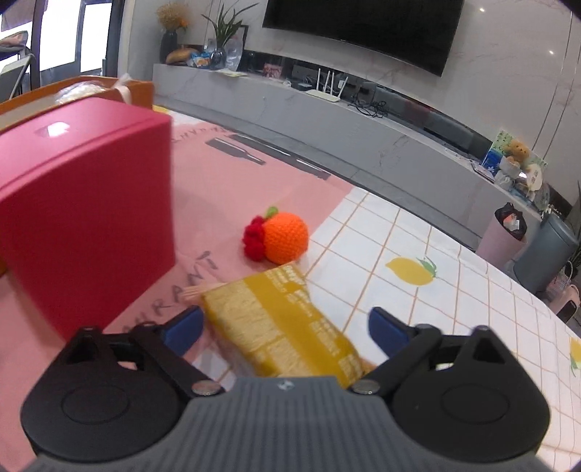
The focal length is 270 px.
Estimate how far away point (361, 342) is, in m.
0.185
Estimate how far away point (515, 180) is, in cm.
108.5
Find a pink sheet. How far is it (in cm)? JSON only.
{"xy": [218, 189], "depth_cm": 28.3}
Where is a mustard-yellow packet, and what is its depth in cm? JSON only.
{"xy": [267, 315], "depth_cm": 14.7}
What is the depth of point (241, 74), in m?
1.577
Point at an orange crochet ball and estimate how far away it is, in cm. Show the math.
Location: (285, 230)
Edge pixels: (263, 239), (308, 237)
Size in the image = sqrt((308 - 263)**2 + (239 - 237)**2) = 45 px
Actual size ~ 3.6 cm
Distance from the camera = focal length * actual size / size in the image = 270 * 3.6 / 45 = 21.6 cm
